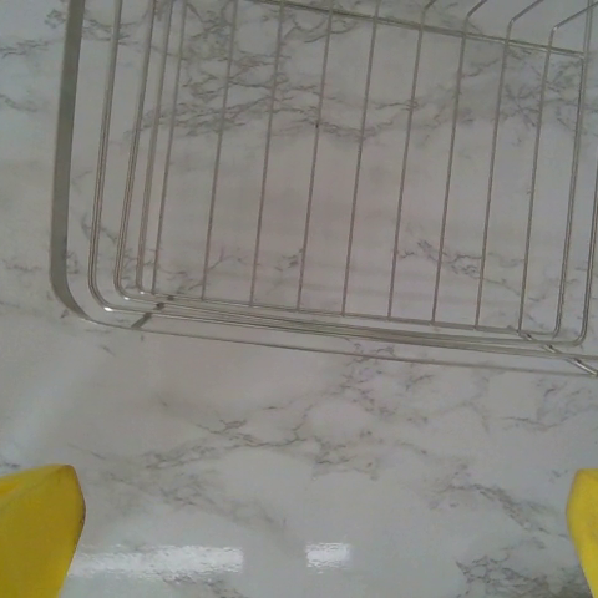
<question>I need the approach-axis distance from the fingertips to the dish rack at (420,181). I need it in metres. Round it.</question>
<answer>around 0.28 m</answer>
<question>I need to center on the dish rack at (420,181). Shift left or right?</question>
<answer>right</answer>
